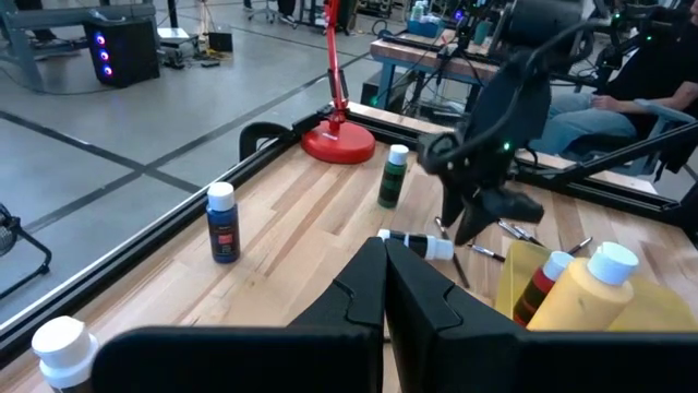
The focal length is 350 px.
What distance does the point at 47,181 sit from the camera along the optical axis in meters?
2.07

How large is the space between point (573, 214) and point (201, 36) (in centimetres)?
506.8

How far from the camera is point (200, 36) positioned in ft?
14.91

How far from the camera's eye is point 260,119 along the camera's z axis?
125.52 inches

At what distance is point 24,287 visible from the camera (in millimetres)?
1451

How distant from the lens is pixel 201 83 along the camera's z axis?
12.318 ft

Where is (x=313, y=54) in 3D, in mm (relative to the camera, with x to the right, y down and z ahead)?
(-550, -2129, 5134)

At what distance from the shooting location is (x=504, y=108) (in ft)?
1.06

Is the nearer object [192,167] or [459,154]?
[459,154]

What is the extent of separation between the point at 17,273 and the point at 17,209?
2.027 feet

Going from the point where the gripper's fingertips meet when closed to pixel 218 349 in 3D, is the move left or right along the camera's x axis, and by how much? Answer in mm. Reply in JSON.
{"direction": "left", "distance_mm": 23}

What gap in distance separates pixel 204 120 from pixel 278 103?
2.636 ft

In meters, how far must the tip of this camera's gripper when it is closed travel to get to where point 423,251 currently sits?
0.37

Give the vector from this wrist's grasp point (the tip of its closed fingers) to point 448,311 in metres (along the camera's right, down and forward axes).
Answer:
(0.007, 0.001, -0.046)

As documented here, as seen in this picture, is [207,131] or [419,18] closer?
[419,18]

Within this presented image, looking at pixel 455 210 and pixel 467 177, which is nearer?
pixel 467 177

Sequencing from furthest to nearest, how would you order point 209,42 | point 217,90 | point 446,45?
point 209,42, point 217,90, point 446,45

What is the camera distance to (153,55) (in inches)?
143.41

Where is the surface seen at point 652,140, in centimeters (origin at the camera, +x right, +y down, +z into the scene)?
(52.5, -10.4, 60.8)

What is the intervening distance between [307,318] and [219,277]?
0.39 metres

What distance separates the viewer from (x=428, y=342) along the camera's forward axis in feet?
0.21

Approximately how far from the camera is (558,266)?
36.2 cm

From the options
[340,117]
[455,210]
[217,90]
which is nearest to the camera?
[455,210]

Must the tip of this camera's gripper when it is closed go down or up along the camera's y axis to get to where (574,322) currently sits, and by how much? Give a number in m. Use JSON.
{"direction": "down", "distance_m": 0.083}

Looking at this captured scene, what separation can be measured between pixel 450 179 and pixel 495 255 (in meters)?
0.16

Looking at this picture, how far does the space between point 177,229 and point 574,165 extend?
722 millimetres

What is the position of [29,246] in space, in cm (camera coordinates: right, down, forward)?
(-144.2, 20.6, 156.8)
